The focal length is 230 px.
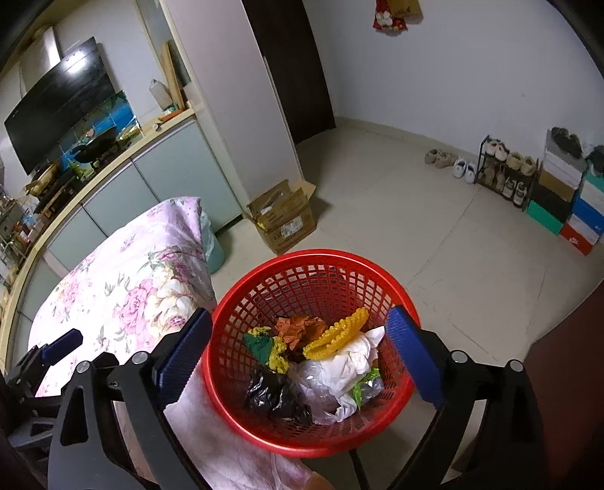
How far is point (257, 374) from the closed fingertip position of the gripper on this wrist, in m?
0.11

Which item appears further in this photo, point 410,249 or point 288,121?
point 288,121

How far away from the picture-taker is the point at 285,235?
113.0 cm

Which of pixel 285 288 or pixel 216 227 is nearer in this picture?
pixel 285 288

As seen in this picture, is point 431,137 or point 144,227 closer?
point 144,227

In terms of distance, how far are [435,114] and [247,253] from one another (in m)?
1.64

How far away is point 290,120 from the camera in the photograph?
6.238 ft

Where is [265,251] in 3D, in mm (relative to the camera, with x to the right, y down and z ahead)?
(-181, 21, 1218)

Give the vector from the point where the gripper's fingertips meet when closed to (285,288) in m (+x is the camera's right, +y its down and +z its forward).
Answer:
(-0.018, 0.012, 0.144)

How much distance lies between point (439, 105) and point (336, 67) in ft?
3.29

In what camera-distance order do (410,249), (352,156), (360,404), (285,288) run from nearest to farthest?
(360,404)
(285,288)
(410,249)
(352,156)

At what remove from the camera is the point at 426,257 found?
3.088 feet

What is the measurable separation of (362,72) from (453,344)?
2011 millimetres

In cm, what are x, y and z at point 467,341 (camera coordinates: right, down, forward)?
(62.8, 35.2, 65.0)

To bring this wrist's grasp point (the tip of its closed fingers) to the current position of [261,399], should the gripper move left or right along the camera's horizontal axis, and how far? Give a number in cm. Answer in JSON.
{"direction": "left", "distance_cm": 3.6}

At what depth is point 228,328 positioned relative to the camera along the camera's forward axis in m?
0.23

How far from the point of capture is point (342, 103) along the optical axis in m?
1.93

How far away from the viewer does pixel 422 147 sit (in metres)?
1.55

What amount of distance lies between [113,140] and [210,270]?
39.12 inches

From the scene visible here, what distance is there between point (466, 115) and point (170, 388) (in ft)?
5.97

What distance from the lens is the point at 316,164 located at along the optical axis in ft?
5.55

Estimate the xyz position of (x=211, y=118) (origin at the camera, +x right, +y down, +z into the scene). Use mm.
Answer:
(-355, -519, 784)

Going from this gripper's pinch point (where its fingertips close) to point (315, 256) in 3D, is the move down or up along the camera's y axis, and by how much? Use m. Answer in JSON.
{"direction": "up", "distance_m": 0.027}

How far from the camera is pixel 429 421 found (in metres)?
0.52

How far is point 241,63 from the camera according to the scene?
0.70 m

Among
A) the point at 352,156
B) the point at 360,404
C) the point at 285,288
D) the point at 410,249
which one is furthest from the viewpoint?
the point at 352,156

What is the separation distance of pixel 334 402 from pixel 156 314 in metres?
0.24
